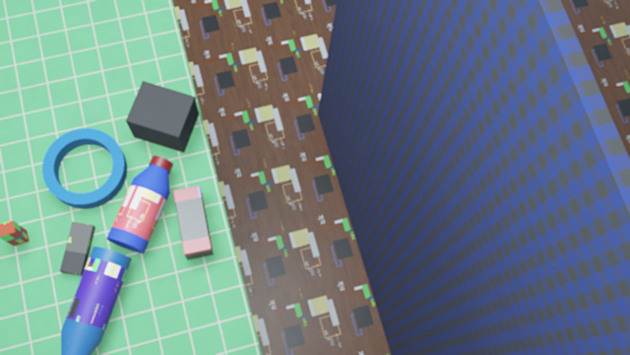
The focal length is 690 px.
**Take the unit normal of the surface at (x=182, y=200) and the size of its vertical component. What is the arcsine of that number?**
90 deg

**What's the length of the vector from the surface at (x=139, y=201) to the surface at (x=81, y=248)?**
10.0 cm

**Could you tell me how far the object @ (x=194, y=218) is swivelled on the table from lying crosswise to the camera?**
77 deg

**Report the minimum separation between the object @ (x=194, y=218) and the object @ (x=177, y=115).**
6.1 cm

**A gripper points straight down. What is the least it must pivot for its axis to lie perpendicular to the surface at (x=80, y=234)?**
0 deg

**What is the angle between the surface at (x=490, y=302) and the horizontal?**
90 deg

